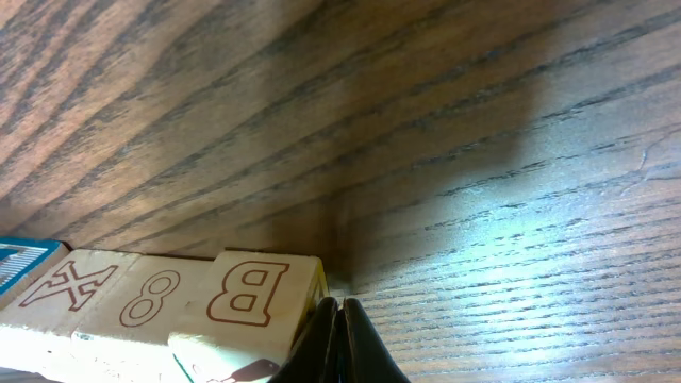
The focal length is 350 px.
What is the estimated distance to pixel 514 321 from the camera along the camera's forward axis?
94 millimetres

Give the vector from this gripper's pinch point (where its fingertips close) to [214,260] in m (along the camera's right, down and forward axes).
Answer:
(-0.038, -0.013, 0.011)

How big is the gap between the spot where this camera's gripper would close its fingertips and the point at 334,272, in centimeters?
1.2

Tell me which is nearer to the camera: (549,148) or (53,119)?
(549,148)

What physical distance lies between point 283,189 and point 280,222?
0.011 metres

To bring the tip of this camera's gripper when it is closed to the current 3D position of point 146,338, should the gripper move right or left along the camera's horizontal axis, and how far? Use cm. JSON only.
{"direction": "left", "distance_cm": 4.7}

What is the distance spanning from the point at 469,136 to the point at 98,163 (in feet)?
0.305

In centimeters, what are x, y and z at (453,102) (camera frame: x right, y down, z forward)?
(2.1, -1.6, 6.3)

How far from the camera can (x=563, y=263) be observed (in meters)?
0.079

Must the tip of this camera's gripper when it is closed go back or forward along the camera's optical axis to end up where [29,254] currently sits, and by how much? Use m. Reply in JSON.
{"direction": "forward", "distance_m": 0.019}

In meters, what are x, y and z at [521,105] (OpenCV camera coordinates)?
(0.033, -0.015, 0.061)

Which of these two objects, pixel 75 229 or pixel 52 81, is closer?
pixel 52 81

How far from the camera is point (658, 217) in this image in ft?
0.223

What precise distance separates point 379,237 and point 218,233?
0.150ft

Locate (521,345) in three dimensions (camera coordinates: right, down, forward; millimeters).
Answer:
(53, 45, 99)

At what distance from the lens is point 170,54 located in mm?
69

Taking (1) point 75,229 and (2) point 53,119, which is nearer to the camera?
(2) point 53,119

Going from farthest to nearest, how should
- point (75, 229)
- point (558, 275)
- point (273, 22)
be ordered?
point (75, 229), point (558, 275), point (273, 22)

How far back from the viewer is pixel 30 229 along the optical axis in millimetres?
117

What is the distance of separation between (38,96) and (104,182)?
2.5 cm

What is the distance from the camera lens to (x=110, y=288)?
10.1 cm

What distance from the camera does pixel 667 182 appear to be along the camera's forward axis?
6.3 cm

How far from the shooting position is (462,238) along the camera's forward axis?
0.081 meters

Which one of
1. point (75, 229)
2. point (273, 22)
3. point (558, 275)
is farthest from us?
point (75, 229)

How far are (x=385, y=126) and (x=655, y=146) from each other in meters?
0.048

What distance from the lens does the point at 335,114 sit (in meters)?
0.069

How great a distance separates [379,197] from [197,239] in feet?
0.187
